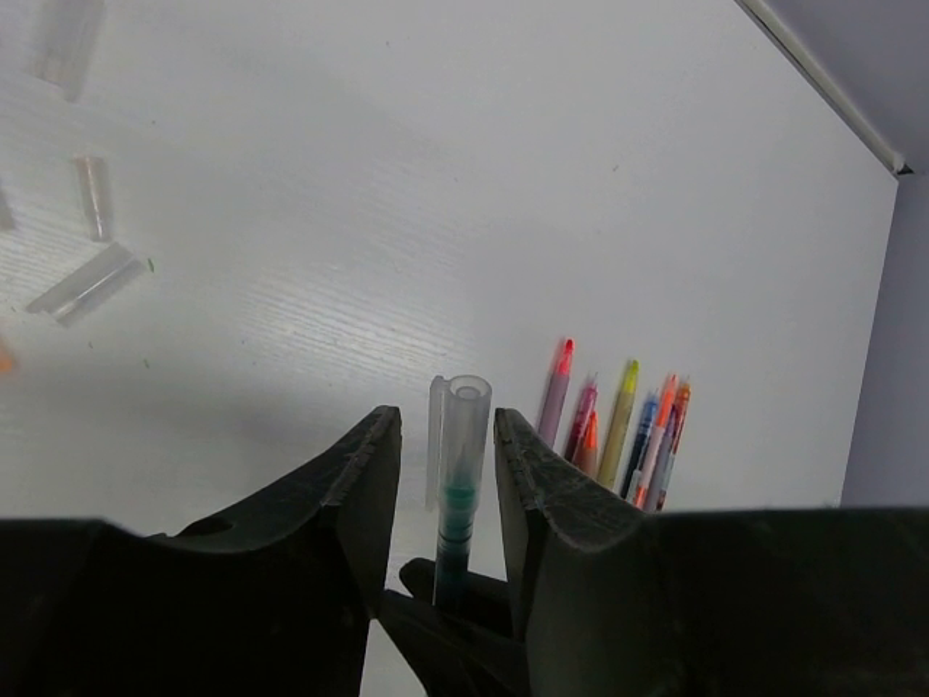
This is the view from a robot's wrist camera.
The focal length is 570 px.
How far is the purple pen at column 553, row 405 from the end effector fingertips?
My estimate: 23.5 cm.
